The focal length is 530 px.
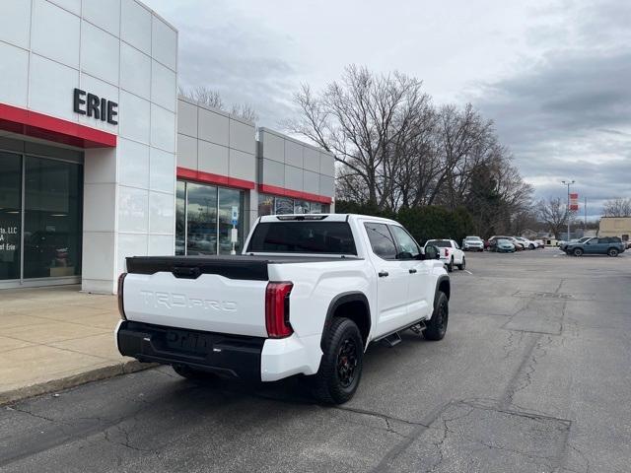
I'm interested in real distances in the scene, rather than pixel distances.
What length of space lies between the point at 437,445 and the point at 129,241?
10789mm

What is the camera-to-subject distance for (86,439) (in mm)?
4293

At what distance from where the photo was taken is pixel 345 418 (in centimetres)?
482

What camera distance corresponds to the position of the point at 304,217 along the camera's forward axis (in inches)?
262

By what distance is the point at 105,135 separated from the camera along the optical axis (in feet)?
40.6

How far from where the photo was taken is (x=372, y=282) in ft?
18.9

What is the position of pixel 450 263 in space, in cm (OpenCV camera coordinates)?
(658, 133, 2573)

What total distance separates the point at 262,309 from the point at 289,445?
109cm

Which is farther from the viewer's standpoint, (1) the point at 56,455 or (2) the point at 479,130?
(2) the point at 479,130

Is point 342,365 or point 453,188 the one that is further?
point 453,188

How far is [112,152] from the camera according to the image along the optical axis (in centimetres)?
1284

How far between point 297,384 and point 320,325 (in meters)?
1.44

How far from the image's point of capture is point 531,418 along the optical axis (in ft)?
15.9

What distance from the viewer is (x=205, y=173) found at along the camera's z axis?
17.7 metres

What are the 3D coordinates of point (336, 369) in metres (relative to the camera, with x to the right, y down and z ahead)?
(0.20, 1.25, 4.98)

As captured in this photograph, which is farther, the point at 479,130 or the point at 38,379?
the point at 479,130

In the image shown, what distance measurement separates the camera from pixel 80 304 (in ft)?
36.1

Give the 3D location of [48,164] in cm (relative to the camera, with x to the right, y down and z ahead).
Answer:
(-698, -190, 1378)

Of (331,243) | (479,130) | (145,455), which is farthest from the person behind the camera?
(479,130)

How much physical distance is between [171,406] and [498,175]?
7025cm

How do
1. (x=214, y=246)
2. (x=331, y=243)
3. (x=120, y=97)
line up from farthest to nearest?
(x=214, y=246), (x=120, y=97), (x=331, y=243)

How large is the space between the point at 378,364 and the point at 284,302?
3.02 metres

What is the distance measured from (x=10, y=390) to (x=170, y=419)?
1737mm
